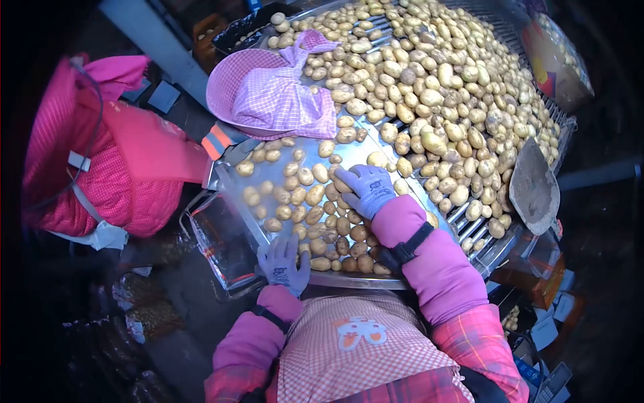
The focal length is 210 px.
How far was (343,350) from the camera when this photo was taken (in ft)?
0.672

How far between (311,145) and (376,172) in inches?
7.44

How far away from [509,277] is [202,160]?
171.2 centimetres

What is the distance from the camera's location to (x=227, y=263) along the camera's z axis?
58.6 centimetres

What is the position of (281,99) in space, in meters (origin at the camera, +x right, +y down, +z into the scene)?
(-0.131, -0.275, 0.436)

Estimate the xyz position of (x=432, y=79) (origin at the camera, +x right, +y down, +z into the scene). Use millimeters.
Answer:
(238, -324, 386)

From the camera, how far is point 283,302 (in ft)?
1.197

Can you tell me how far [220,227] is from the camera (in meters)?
0.760

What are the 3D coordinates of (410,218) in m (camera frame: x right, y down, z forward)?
(0.122, 0.010, 0.324)

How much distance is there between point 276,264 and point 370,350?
11.23 inches

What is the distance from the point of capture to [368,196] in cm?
37.4

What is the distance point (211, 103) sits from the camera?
1.141ft

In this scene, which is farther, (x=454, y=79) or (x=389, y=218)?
(x=454, y=79)

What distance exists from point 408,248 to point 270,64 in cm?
57.2

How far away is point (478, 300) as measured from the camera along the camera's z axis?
0.233 metres

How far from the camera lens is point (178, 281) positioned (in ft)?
4.108

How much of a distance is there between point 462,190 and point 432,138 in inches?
5.87

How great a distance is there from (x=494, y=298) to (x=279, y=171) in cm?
106.6

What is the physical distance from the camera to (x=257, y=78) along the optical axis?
41.7 cm
